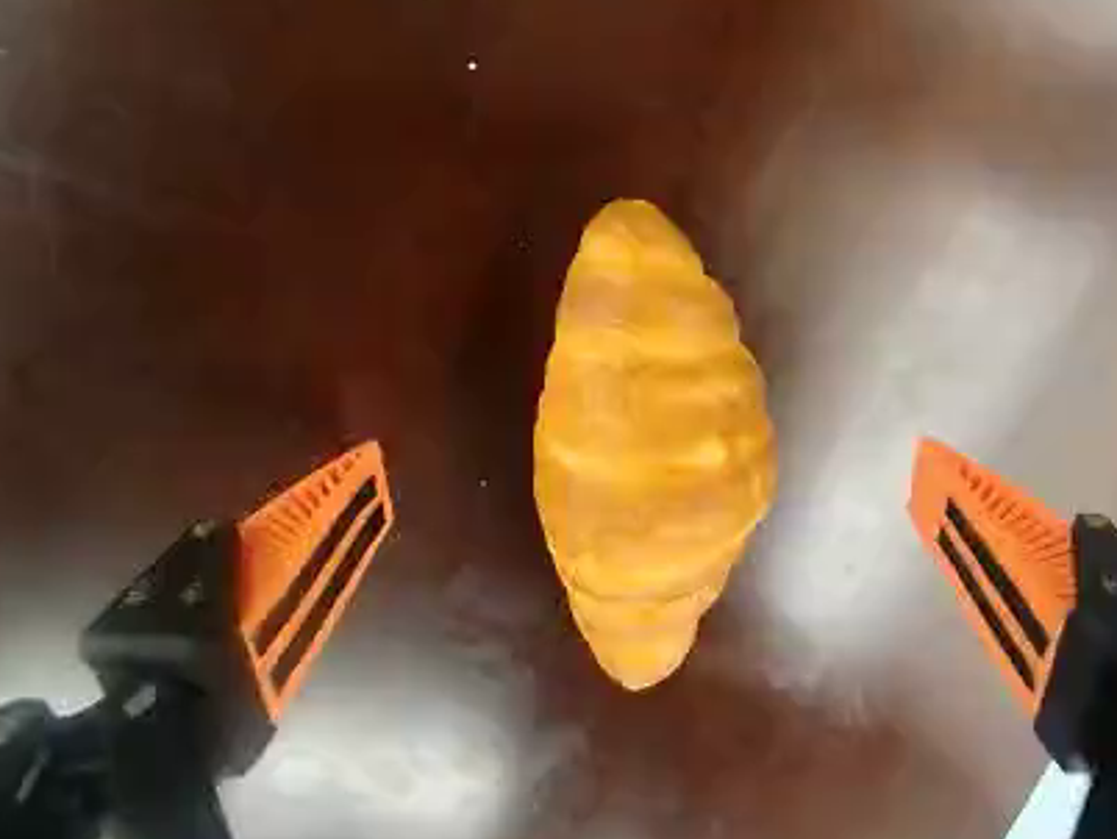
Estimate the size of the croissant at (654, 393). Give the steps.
Real span ≈ 13.7 cm
Endpoints: (654, 206), (654, 682)
Span in the image = 682 - 206 = 476 px
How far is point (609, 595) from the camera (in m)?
0.177
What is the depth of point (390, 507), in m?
0.194
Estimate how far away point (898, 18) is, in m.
0.192
